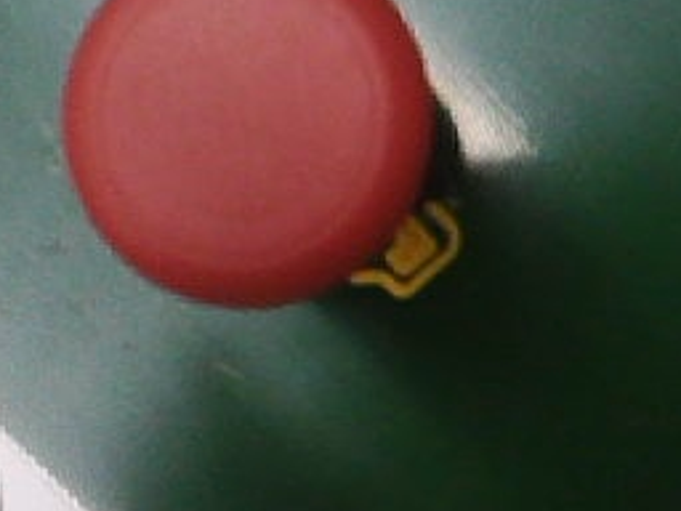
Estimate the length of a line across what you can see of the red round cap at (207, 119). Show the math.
Real size ≈ 3.4 cm
Endpoints: (65, 119), (432, 119)
Size in pixels = 432 − 65 = 367 px
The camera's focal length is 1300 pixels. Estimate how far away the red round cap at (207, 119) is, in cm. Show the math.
Depth = focal length × real size ÷ size in pixels = 1300 × 3.4 ÷ 367 = 12.0 cm
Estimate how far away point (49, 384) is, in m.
0.20
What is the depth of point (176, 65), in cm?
11.6
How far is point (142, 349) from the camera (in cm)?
19.9
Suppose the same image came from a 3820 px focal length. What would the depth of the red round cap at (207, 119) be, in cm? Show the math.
Depth = focal length × real size ÷ size in pixels = 3820 × 3.4 ÷ 367 = 35.4 cm
